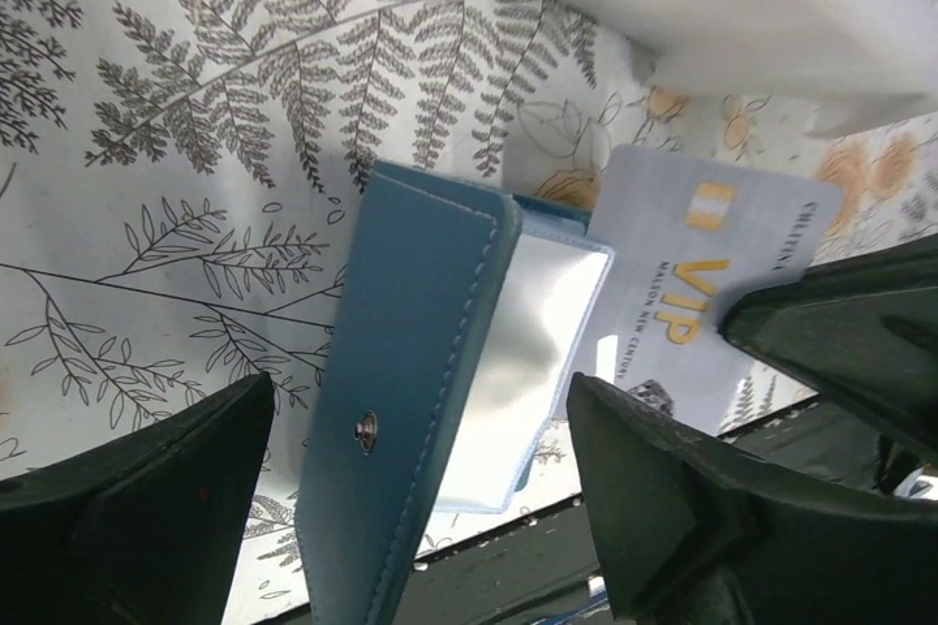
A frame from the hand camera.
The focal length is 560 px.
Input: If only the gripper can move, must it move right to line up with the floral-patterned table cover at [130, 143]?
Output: Nope.
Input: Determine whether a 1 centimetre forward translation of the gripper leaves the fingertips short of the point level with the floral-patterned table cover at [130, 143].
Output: Yep.
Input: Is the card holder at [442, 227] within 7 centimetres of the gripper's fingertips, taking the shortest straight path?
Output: Yep.
